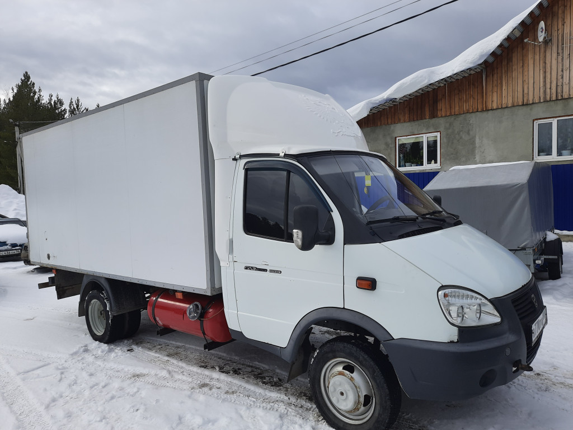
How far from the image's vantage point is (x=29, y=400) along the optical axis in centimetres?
419

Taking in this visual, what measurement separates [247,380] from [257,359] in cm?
61

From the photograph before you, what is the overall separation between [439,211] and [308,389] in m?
2.22

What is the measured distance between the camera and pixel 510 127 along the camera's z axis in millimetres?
13758

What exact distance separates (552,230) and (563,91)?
516cm

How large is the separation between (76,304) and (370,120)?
1289 cm

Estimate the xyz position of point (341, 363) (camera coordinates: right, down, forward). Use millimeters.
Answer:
(449, 1219, 3416)

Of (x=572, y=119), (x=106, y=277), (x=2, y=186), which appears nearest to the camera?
(x=106, y=277)

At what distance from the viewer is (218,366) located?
4.94 metres

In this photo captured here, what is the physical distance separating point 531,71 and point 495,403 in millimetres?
12946

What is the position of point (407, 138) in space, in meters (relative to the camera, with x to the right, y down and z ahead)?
(4.73, -3.00, 16.19)

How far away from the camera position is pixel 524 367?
3.04 m

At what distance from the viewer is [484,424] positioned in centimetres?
346

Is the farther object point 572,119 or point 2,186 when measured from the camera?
point 2,186

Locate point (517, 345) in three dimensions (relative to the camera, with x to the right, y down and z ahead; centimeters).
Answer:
(166, 94, 298)

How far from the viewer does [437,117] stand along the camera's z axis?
15297mm

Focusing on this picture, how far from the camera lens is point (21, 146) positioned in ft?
23.8

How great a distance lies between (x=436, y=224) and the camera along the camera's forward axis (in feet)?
11.7

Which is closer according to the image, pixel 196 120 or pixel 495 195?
pixel 196 120

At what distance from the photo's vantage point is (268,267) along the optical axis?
375 centimetres

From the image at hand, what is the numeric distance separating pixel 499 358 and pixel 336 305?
3.95 ft

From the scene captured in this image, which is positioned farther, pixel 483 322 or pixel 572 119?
pixel 572 119

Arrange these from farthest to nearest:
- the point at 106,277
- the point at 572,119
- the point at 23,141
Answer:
the point at 572,119 → the point at 23,141 → the point at 106,277
